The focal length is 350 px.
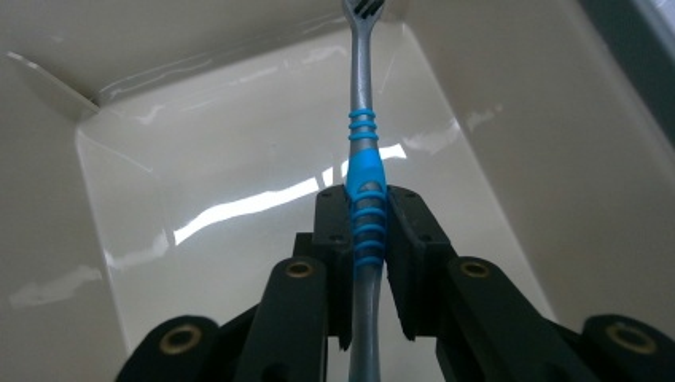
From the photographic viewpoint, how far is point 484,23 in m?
0.129

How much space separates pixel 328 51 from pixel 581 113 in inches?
4.53

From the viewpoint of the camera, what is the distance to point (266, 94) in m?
0.168

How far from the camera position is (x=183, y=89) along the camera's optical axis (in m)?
0.167

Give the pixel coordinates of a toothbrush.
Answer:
[365, 191]

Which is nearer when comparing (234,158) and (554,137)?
(554,137)

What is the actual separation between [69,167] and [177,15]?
0.083m

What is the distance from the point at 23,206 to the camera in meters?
0.122

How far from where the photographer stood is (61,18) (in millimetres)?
127

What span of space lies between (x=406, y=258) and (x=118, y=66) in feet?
0.506

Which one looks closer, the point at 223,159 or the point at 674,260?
the point at 674,260

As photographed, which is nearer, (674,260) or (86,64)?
(674,260)

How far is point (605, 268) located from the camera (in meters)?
0.118

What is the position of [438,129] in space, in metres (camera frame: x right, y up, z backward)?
(0.049, 0.030, -0.168)

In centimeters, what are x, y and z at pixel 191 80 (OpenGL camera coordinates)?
(-7.1, 5.4, -16.8)

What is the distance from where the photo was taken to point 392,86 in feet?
0.564

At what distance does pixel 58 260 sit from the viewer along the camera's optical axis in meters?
0.129

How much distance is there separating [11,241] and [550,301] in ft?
0.675
